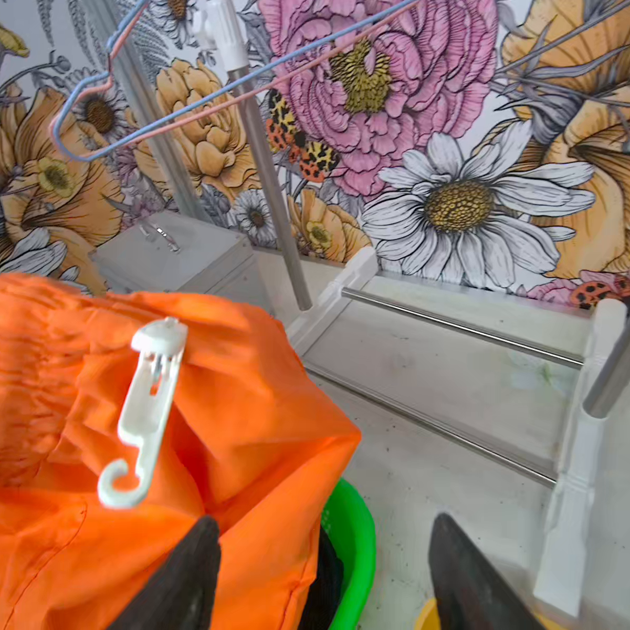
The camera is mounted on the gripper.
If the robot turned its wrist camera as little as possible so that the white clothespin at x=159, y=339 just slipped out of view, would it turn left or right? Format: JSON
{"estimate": "right"}
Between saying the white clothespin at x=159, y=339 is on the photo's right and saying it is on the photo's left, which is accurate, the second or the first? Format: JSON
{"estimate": "the second"}
